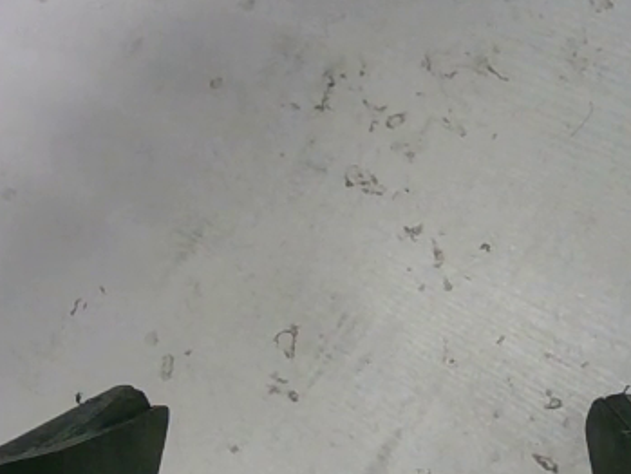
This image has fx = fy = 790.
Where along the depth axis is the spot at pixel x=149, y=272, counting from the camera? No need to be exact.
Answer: 39 cm
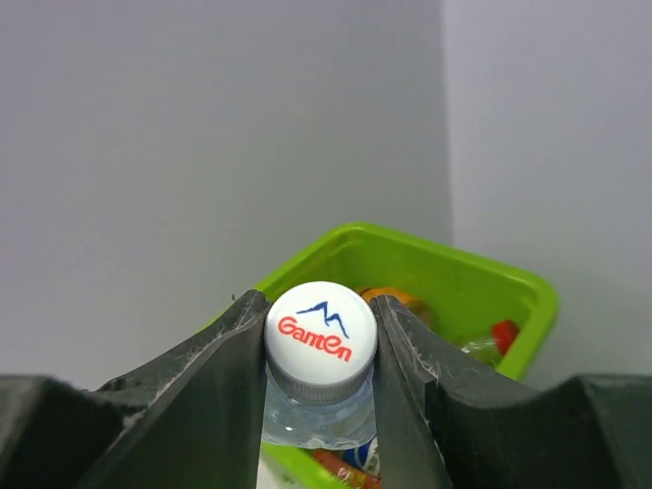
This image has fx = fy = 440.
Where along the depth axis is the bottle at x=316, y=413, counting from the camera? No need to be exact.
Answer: 12 cm
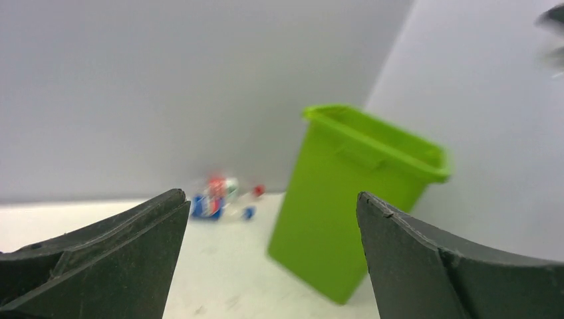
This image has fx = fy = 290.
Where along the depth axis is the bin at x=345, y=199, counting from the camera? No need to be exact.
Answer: 57 cm
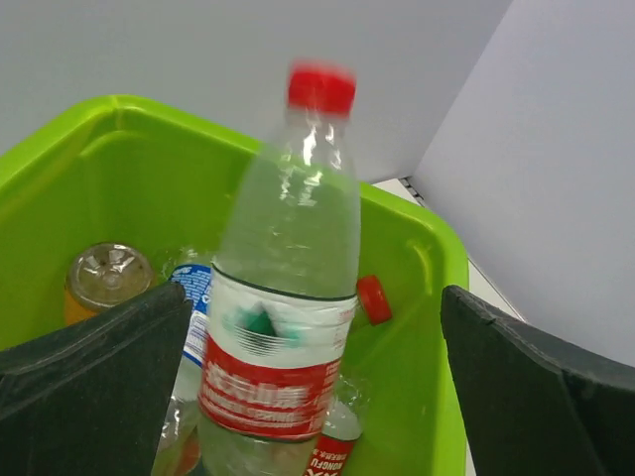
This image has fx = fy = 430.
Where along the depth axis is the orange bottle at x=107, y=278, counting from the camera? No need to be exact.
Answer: 32 cm
